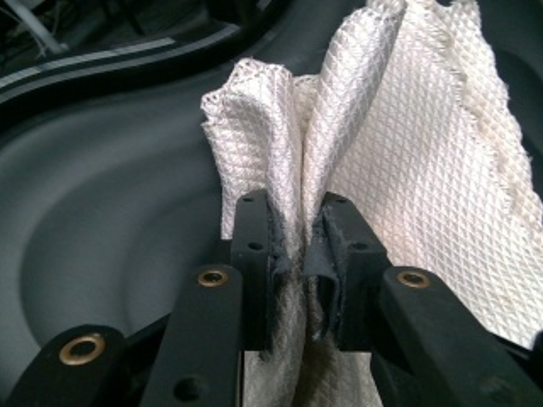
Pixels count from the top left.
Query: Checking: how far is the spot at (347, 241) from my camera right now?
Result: 8.1 centimeters.
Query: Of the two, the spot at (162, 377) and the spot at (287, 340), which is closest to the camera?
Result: The spot at (162, 377).
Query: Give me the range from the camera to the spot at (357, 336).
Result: 8.1 centimeters.
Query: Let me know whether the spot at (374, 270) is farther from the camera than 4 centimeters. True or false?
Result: True.
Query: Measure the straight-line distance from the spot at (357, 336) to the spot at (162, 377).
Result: 4.6 centimeters.
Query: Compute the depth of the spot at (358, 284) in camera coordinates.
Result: 7.9 centimeters.
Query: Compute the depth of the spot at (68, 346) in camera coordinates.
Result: 5.9 centimeters.
